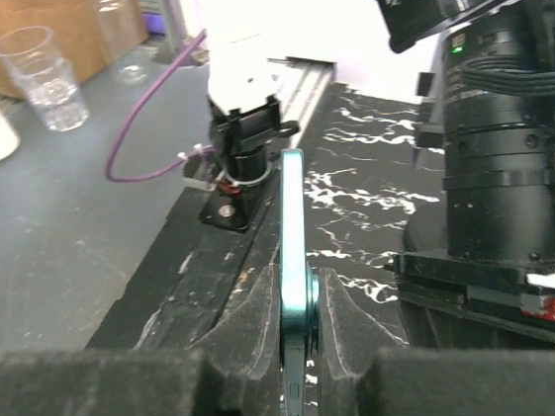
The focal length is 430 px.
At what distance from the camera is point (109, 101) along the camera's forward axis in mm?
780

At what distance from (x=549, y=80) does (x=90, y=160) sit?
0.656m

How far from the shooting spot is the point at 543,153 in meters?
0.170

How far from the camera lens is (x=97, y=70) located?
829mm

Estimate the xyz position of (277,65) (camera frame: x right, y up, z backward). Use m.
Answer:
(0.001, 0.273, -0.830)

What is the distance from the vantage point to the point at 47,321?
0.494 m

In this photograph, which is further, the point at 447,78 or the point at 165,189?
the point at 165,189

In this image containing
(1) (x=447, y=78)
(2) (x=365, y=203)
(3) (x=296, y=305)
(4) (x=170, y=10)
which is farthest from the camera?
(4) (x=170, y=10)

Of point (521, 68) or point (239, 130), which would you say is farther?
point (239, 130)

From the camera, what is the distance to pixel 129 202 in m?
0.611

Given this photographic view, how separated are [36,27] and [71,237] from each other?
34.0 centimetres

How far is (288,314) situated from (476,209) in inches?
4.54

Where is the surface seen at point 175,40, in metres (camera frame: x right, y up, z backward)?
(-0.197, 0.327, -0.856)

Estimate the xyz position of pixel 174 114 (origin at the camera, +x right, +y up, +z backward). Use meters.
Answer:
(-0.173, 0.159, -0.743)

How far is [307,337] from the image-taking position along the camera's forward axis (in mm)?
114

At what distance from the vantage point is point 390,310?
0.474 meters

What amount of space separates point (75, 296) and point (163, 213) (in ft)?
0.489

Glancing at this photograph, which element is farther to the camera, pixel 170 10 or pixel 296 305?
pixel 170 10

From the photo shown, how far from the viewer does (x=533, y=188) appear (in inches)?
6.72

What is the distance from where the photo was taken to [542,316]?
15.1 cm

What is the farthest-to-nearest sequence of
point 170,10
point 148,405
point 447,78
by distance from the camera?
point 170,10
point 447,78
point 148,405

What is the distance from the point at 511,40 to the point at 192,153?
54.5 centimetres

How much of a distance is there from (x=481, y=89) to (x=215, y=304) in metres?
0.394
